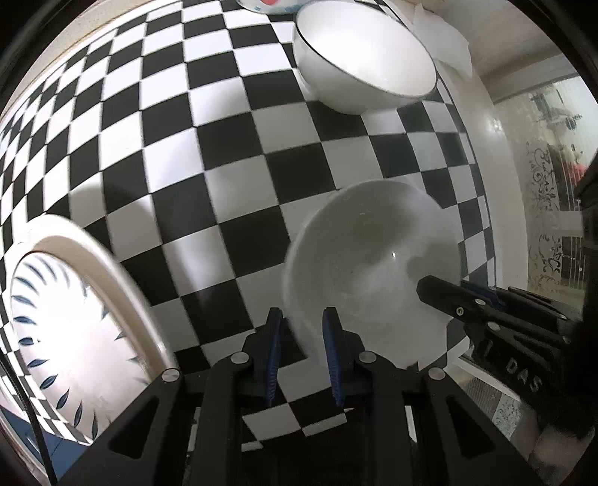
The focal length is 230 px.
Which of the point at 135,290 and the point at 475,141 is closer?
the point at 135,290

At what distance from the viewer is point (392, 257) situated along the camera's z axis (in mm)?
154

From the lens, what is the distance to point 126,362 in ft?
0.35

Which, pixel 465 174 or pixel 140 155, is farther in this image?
pixel 465 174

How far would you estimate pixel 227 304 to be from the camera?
0.15m

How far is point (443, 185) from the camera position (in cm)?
18.3

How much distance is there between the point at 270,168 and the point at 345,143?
6.2 centimetres

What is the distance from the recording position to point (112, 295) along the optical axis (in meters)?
0.09

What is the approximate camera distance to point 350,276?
15.6 cm

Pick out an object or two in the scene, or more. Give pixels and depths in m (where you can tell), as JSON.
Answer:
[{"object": "blue-leaf plate", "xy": [67, 317]}, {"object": "checkered tablecloth", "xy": [231, 156], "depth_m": 0.144}, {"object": "white bowl", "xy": [374, 257], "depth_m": 0.156}]

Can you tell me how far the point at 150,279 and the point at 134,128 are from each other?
120mm

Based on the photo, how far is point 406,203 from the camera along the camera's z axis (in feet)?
0.40

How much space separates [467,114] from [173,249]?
0.35m

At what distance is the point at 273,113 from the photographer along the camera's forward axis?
14.7cm

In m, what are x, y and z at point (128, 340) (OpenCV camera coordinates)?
(-0.093, 0.047, 0.092)

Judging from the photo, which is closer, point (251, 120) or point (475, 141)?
point (251, 120)

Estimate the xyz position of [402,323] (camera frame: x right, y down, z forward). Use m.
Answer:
(0.075, 0.052, 0.151)

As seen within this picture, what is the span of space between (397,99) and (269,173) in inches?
3.92
